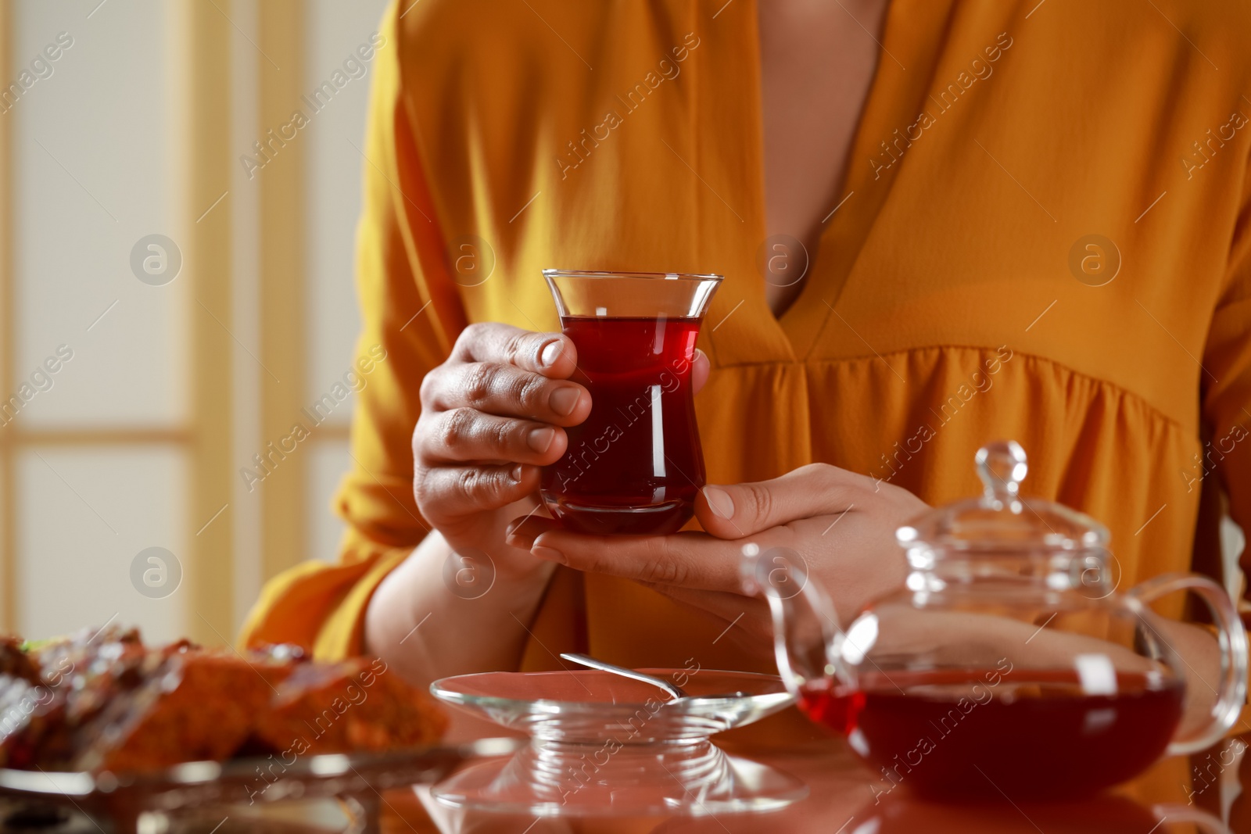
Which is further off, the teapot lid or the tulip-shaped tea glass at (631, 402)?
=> The tulip-shaped tea glass is farther.
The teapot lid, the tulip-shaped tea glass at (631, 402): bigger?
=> The tulip-shaped tea glass is the bigger object.
